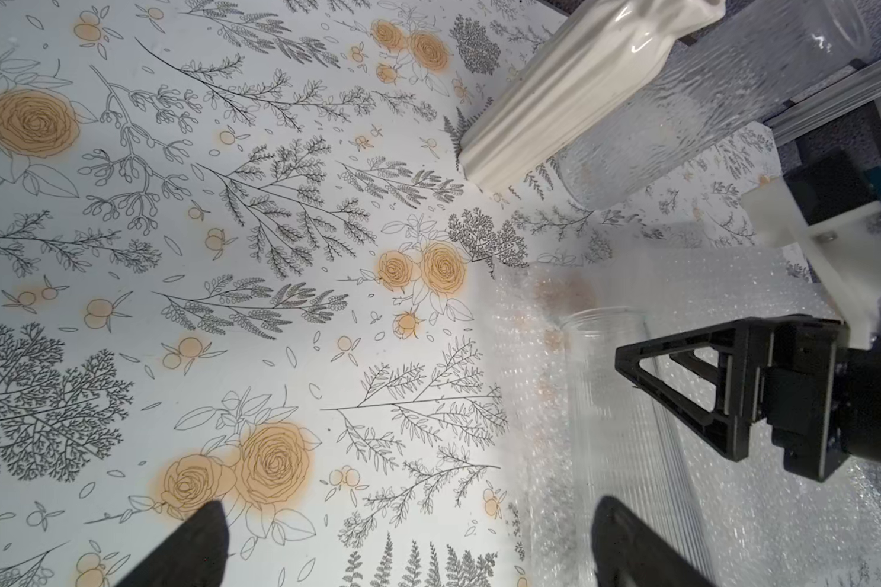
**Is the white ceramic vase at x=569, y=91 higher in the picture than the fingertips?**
yep

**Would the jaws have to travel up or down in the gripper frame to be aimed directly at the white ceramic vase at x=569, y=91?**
up

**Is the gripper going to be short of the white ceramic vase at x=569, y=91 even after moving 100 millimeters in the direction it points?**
yep

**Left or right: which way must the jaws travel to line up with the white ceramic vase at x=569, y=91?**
right

